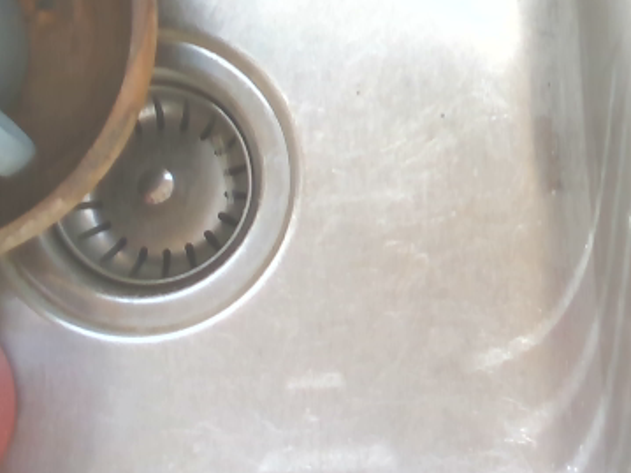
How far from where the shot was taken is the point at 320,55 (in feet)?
1.36

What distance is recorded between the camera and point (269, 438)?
0.42 metres

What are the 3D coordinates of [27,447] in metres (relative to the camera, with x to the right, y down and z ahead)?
(-0.107, 0.079, 0.424)

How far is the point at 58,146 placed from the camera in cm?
39.9

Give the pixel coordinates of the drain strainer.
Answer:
(160, 192)

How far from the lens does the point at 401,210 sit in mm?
414

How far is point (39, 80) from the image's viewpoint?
0.40 m

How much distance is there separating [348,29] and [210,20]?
0.178ft

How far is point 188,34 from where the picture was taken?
42.1 centimetres

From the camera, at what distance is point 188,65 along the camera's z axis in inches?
16.62

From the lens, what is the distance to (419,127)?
16.25 inches

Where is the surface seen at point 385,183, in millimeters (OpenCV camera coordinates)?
(27, -20, 414)
